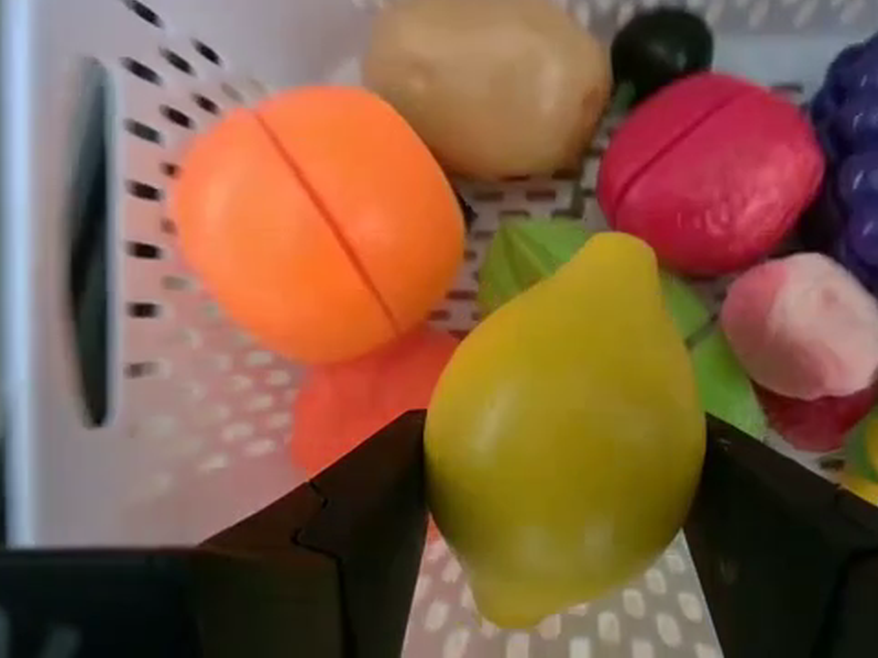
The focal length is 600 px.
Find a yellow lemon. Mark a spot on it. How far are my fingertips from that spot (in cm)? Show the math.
Where the fingertips would meet: pixel (557, 438), depth ≈ 11.0 cm
Yellow lemon: pixel (565, 429), depth ≈ 7.5 cm
Ahead = object depth − fingertip depth = 7.5 − 11.0 = -3.5 cm
Right of the fingertips ≈ -0.2 cm
Down from the fingertips ≈ -0.7 cm
Straight-line distance = √(ahead² + right² + down²) = √((-3.5)² + (-0.2)² + (-0.7)²) = 3.6 cm
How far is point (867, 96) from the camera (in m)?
0.118
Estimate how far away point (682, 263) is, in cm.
12.1
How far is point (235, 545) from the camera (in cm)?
6.0
